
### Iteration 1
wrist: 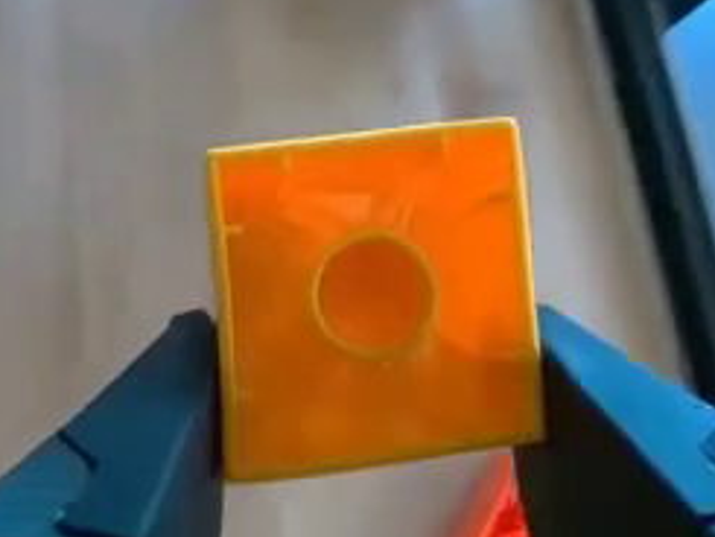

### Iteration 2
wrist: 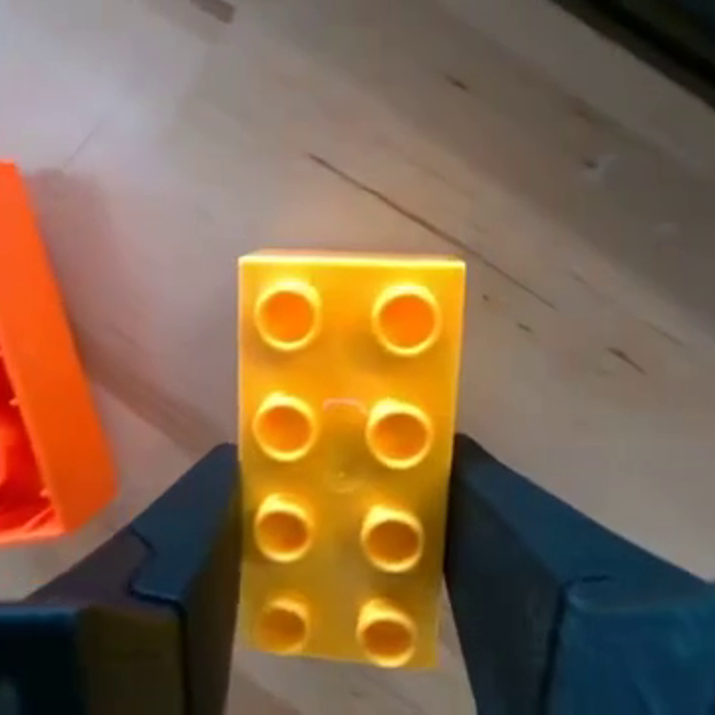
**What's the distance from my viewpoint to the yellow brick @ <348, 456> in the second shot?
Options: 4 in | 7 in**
4 in

